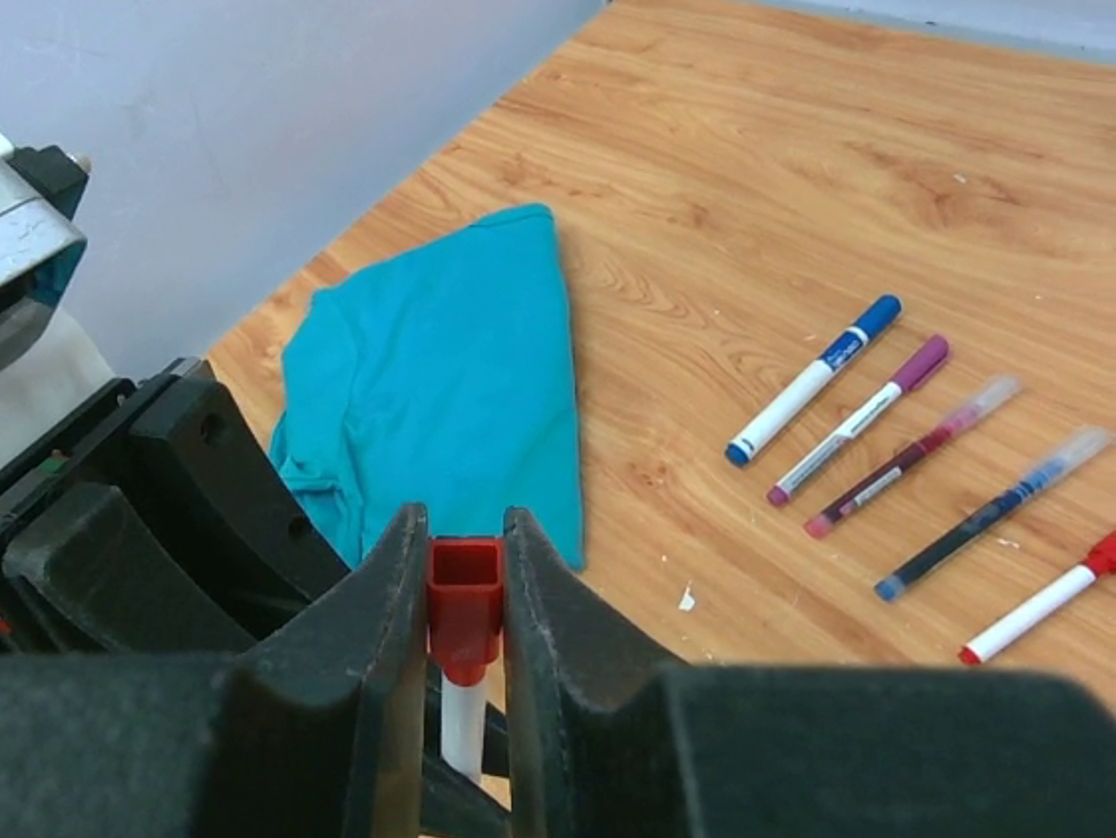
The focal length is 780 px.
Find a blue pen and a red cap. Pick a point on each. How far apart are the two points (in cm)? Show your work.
Blue pen: at (1087, 444), depth ≈ 39.0 cm
Red cap: at (464, 566), depth ≈ 12.9 cm
Offset across the image ≈ 31.4 cm
Depth offset = 39.0 - 12.9 = 26.1 cm
Total distance = sqrt(offset across the image^2 + depth offset^2) = sqrt(31.4^2 + 26.1^2) = 40.8 cm
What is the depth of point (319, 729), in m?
0.04
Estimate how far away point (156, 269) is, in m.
0.70
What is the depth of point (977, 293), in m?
0.47
